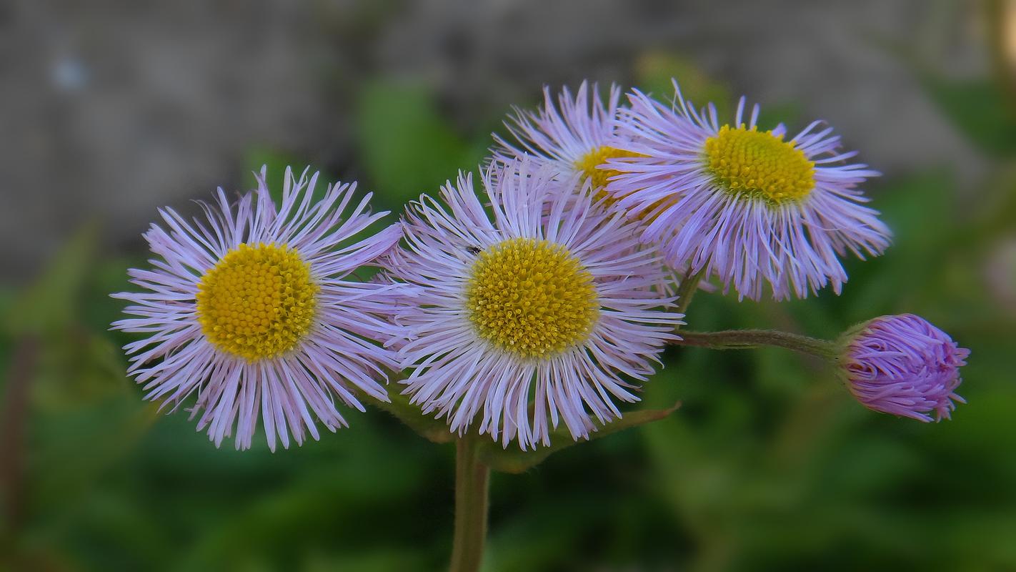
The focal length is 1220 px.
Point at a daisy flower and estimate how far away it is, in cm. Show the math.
Location: (526, 306)
Edge pixels: (414, 202), (636, 400)
Span in the image = √((636 − 414)² + (400 − 202)²) = 297 px
True span ≈ 2.2 cm
Depth = focal length × true span / span in the image = 1220 × 2.2 / 297 = 9.0 cm
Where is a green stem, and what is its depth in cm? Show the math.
Location: (758, 340)
Edge pixels: (681, 337), (835, 349)
Span in the image = √((835 − 681)² + (349 − 337)²) = 154 px
True span ≈ 1.1 cm
Depth = focal length × true span / span in the image = 1220 × 1.1 / 154 = 8.7 cm
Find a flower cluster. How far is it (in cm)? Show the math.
Location: (516, 277)
Edge pixels: (113, 326), (888, 234)
Span in the image = √((888 − 113)² + (326 − 234)²) = 780 px
True span ≈ 5.9 cm
Depth = focal length × true span / span in the image = 1220 × 5.9 / 780 = 9.2 cm
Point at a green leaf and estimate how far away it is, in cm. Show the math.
Location: (561, 442)
Edge pixels: (484, 462), (679, 405)
Span in the image = √((679 − 484)² + (462 − 405)²) = 203 px
True span ≈ 1.5 cm
Depth = focal length × true span / span in the image = 1220 × 1.5 / 203 = 9.0 cm
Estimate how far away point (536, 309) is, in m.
0.093
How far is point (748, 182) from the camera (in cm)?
9.7
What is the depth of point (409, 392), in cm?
8.9
